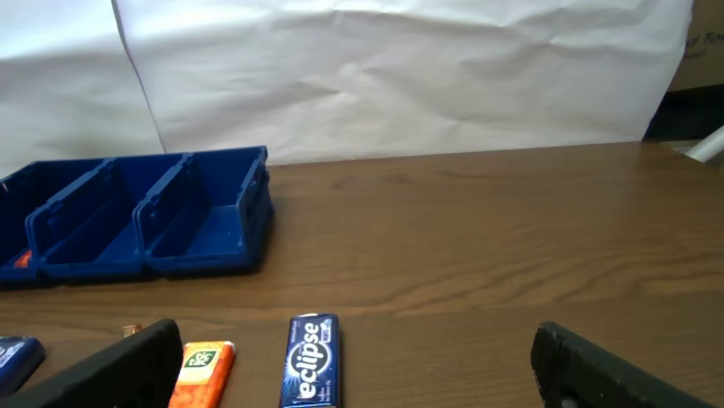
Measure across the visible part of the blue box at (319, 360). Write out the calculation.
Actual size ≈ 3.9 cm
Edges: (285, 360), (341, 360)
Size in the image = 341 - 285 = 56 px
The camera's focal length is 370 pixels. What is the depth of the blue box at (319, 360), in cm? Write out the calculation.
Depth = focal length * actual size / size in the image = 370 * 3.9 / 56 = 25.8 cm
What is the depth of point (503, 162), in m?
0.593
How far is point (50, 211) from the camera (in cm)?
35.7
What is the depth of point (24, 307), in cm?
35.7
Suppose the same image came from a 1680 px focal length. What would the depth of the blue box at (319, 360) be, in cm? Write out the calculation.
Depth = focal length * actual size / size in the image = 1680 * 3.9 / 56 = 117.0 cm
